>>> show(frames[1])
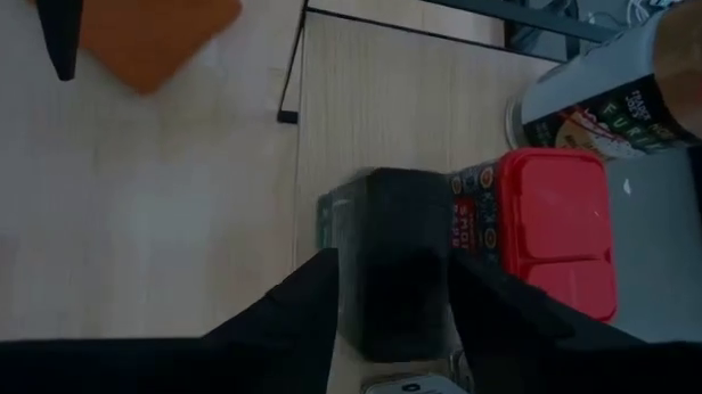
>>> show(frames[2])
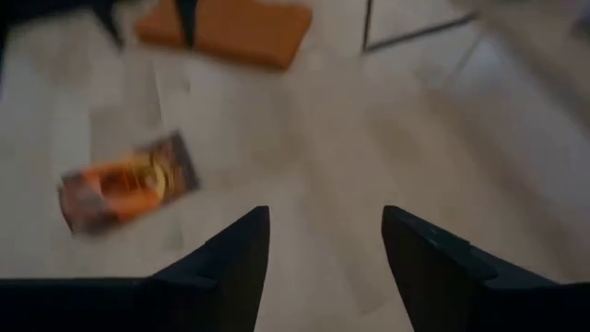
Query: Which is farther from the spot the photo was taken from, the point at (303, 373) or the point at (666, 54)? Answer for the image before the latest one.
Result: the point at (666, 54)
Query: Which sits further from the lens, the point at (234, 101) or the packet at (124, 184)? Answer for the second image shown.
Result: the point at (234, 101)
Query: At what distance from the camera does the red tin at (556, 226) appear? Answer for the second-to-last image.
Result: approx. 13.6 centimetres
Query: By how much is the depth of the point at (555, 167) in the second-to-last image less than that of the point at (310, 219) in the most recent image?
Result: 14.9 centimetres
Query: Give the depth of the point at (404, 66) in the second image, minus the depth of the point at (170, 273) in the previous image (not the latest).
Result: 8.0 centimetres
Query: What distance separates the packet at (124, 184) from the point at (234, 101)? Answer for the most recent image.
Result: approx. 15.2 centimetres
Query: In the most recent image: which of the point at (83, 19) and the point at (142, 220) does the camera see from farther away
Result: the point at (83, 19)
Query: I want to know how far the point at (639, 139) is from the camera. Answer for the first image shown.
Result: approx. 16.6 centimetres
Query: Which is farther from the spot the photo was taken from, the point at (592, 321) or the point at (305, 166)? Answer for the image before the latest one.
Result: the point at (305, 166)
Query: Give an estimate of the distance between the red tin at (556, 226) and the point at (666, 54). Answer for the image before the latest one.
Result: approx. 8.0 centimetres
